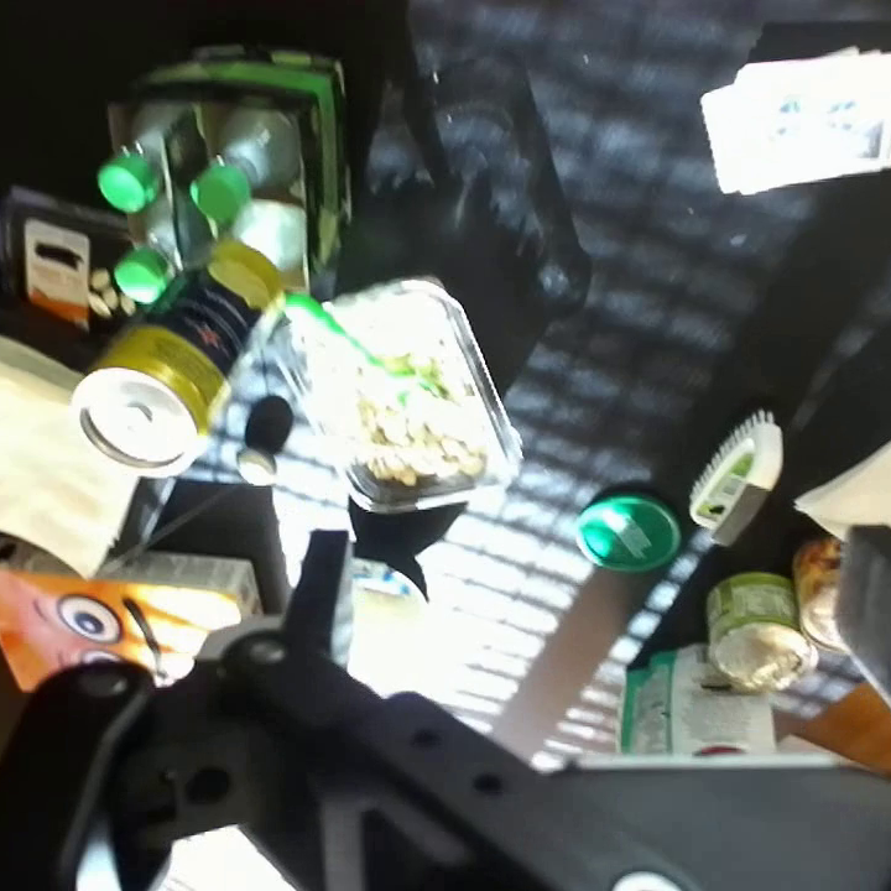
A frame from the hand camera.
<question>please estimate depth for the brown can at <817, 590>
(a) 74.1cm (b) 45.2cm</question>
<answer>(a) 74.1cm</answer>
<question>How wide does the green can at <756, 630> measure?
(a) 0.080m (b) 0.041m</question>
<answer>(a) 0.080m</answer>
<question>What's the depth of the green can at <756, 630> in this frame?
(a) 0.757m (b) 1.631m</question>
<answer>(a) 0.757m</answer>
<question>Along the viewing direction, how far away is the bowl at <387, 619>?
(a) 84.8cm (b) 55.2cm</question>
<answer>(a) 84.8cm</answer>
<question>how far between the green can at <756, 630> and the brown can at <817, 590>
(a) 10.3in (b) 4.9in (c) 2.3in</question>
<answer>(c) 2.3in</answer>
